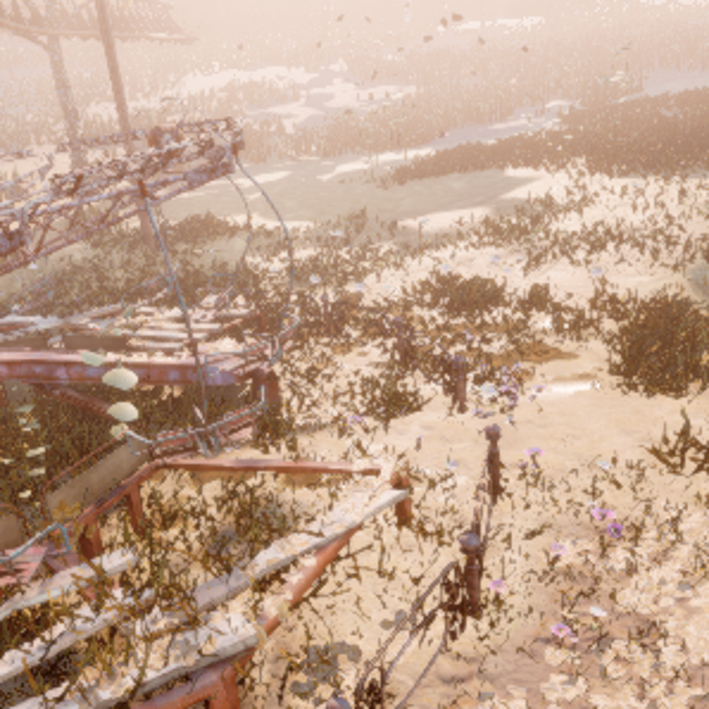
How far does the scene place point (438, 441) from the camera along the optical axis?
953 centimetres

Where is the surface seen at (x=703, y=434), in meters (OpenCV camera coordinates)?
(3.60, 0.86, 9.21)

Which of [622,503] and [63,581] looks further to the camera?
[622,503]

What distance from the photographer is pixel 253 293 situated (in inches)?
624

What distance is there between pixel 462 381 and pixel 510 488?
6.71 ft

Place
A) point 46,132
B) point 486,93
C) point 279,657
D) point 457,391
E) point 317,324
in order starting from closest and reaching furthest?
point 279,657 → point 457,391 → point 317,324 → point 46,132 → point 486,93

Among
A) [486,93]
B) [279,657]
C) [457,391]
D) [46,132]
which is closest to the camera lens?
[279,657]

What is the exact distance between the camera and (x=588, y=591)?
6.82 meters

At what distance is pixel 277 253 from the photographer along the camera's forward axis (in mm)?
18773

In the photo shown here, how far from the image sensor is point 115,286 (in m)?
16.0

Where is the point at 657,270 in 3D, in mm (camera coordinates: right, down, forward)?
(4995, -1451, 14548)

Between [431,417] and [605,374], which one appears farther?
[605,374]

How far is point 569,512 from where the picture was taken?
793 centimetres

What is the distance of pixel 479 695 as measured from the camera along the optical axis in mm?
5726

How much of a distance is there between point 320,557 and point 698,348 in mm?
6994

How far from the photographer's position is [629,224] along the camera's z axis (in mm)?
16315

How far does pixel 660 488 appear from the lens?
823 cm

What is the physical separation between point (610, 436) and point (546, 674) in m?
3.92

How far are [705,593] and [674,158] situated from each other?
651 inches

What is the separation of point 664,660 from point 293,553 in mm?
2728

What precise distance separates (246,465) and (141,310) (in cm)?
706

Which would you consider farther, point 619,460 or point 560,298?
point 560,298

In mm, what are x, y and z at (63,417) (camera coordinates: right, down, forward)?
(-4286, 932, 10534)
